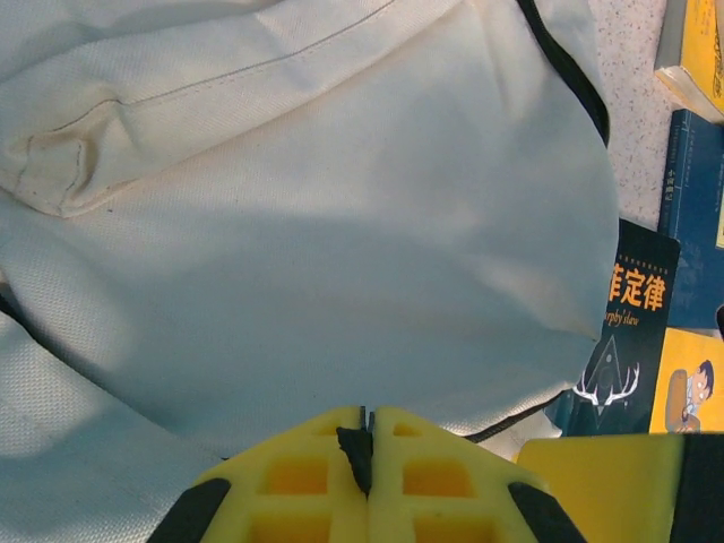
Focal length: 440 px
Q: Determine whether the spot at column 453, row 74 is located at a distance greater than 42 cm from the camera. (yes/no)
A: No.
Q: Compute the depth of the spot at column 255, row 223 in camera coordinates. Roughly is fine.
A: 16 cm.
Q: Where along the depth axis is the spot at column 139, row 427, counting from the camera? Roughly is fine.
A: 14 cm.
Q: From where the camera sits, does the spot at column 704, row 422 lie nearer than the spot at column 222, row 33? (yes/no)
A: No.
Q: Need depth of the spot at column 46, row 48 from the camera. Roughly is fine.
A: 13 cm.
